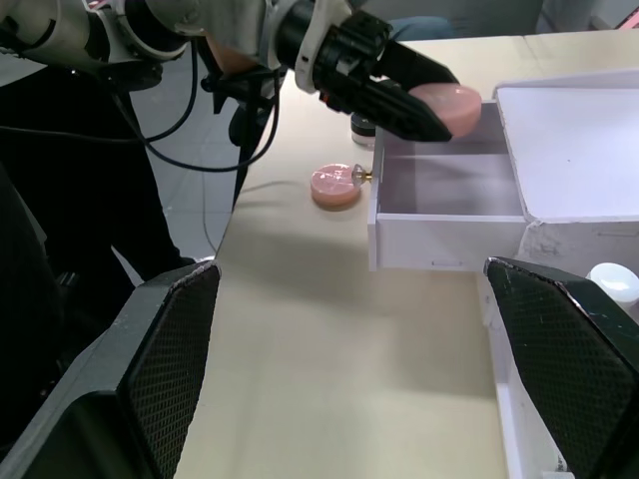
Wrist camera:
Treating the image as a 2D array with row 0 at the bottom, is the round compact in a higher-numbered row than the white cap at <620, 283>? Yes
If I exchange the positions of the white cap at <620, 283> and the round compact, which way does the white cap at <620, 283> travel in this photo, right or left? Left
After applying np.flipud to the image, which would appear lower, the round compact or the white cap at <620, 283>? The round compact
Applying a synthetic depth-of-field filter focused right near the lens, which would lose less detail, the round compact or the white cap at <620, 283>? The white cap
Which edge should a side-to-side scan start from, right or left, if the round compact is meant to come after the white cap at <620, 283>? Right
